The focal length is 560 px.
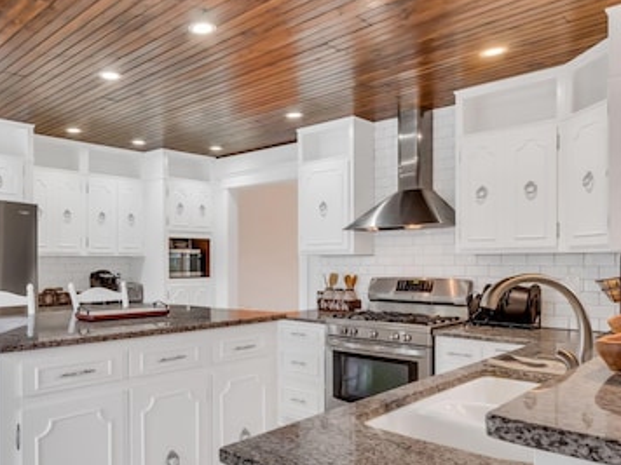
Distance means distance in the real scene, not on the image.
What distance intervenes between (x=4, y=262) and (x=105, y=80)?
5.32 ft

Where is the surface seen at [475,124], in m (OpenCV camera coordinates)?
(1.10, -0.73, 4.08)

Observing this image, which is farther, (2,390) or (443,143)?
(443,143)

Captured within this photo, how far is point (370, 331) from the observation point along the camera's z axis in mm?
3851

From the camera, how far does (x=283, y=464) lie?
3.39 ft

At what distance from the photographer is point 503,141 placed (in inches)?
150

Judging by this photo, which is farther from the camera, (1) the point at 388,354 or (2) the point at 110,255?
(2) the point at 110,255

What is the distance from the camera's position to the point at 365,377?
385cm

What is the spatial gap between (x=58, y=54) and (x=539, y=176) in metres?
2.90

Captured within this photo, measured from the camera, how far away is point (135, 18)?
8.50ft

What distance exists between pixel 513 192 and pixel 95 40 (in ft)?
8.69

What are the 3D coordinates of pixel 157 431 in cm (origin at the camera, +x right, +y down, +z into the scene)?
(-69, 90, 238)

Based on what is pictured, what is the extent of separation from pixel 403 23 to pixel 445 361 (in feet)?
6.41

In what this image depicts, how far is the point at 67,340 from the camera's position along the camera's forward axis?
2.00 meters

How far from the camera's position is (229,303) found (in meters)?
5.94

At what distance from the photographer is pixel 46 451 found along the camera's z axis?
6.42 feet

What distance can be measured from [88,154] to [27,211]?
1.20 meters

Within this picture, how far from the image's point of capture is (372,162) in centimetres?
470

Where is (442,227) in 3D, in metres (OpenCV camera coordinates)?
(0.92, -0.03, 4.20)

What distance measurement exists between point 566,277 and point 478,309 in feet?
8.84

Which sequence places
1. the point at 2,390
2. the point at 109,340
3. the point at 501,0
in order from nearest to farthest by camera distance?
the point at 2,390, the point at 109,340, the point at 501,0

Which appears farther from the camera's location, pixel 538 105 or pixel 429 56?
pixel 538 105

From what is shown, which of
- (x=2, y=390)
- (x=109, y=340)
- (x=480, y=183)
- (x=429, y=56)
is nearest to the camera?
(x=2, y=390)
